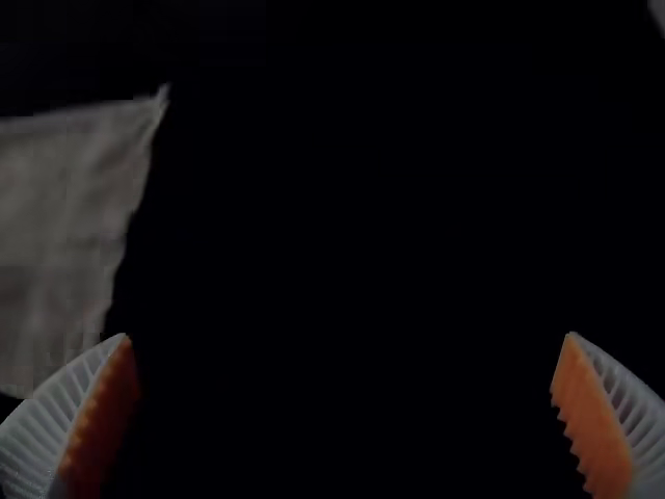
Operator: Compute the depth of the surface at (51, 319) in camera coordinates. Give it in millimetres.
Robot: 355 mm.
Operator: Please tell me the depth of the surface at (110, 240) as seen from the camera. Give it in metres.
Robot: 0.381 m.
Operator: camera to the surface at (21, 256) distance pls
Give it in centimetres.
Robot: 39.0 cm.
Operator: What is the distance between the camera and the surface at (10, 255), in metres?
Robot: 0.393 m.
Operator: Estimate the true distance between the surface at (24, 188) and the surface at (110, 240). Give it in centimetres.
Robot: 13.3 cm.
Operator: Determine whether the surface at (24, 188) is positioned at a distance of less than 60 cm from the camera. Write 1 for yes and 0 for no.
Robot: 1
